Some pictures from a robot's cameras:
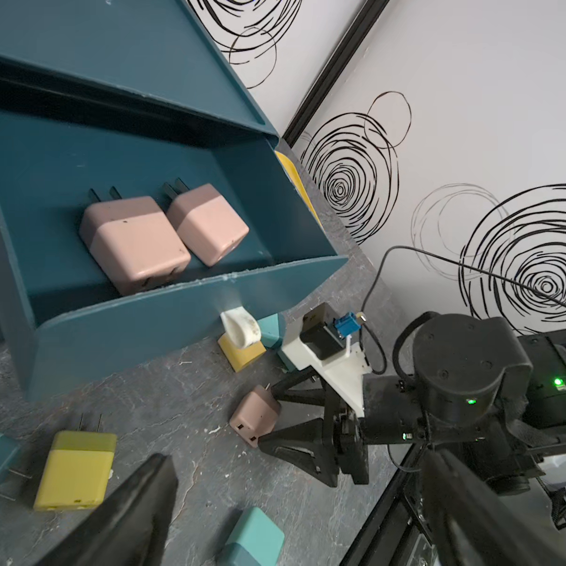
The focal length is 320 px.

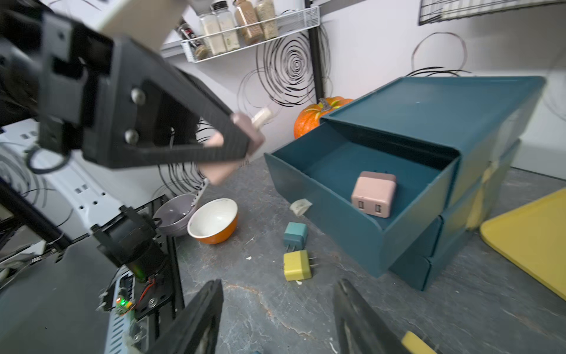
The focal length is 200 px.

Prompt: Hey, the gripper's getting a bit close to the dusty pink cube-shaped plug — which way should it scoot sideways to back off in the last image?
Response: left

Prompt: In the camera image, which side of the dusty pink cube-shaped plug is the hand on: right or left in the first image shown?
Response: right

